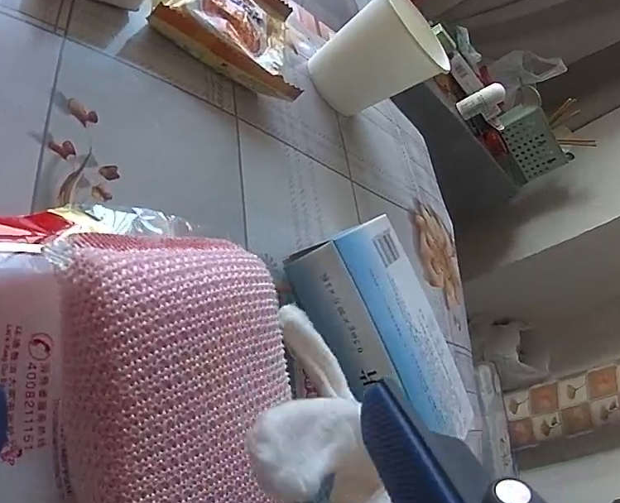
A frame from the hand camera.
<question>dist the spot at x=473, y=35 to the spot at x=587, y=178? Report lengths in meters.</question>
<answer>0.45 meters</answer>
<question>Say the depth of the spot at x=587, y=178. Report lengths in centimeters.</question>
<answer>118 centimeters</answer>
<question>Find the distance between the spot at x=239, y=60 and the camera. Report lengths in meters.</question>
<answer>0.25 meters</answer>
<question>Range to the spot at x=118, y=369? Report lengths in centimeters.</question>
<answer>11 centimeters</answer>
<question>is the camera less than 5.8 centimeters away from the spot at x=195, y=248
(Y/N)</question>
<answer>N</answer>
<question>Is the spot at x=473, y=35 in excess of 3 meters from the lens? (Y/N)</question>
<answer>N</answer>
